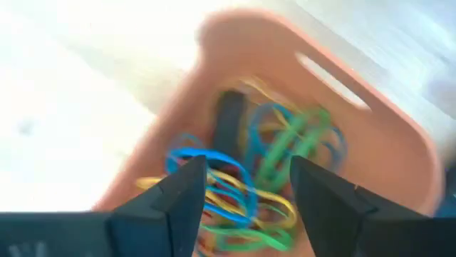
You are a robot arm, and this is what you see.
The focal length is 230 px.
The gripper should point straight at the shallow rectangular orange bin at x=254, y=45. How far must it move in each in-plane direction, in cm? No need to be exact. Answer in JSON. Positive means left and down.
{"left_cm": -1, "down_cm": -5}
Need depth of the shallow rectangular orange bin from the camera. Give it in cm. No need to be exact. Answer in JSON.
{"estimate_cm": 14}
